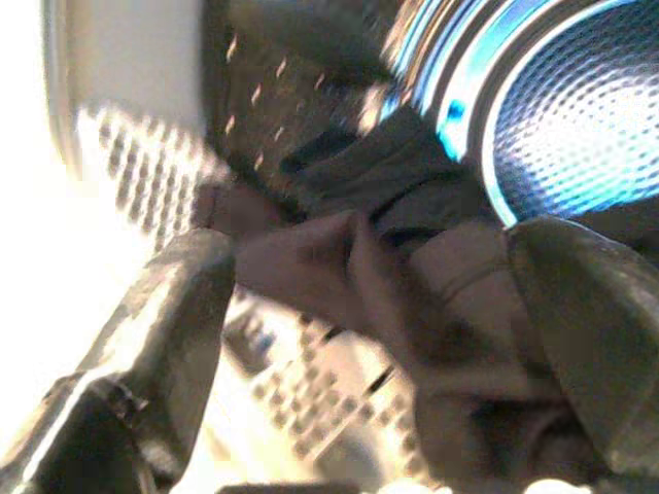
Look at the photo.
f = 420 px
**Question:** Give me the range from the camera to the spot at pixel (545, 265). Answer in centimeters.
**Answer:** Depth: 8.6 centimeters.

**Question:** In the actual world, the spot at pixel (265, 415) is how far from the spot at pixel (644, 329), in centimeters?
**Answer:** 13.8 centimeters

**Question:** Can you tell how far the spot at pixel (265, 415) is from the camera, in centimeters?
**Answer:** 16.5 centimeters from the camera.

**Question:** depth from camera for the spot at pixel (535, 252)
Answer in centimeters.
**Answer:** It's roughly 8.9 centimeters from the lens.

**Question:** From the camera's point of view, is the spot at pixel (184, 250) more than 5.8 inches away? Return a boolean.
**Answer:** False

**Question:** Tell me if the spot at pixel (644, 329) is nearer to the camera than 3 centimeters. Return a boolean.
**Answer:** False

